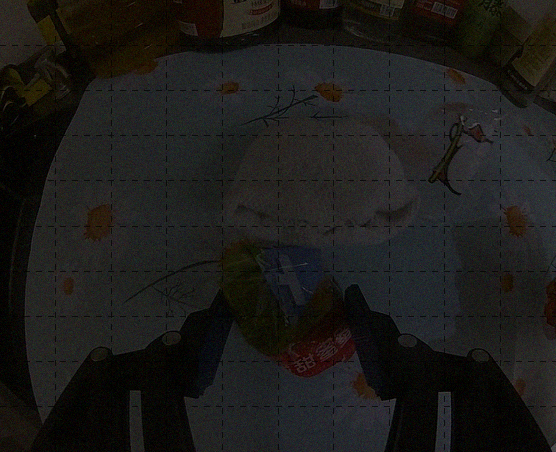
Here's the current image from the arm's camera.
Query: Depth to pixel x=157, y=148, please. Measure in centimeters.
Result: About 16.1cm
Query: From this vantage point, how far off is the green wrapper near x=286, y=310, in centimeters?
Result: About 10.2cm
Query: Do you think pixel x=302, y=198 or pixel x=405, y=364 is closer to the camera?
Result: Pixel x=405, y=364
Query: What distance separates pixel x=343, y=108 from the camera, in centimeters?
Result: About 16.6cm
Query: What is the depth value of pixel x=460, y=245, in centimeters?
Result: About 13.5cm
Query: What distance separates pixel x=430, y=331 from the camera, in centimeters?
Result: About 12.0cm
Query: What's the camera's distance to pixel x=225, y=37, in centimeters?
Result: About 17.4cm
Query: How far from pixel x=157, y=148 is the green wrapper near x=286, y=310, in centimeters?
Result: About 13.8cm
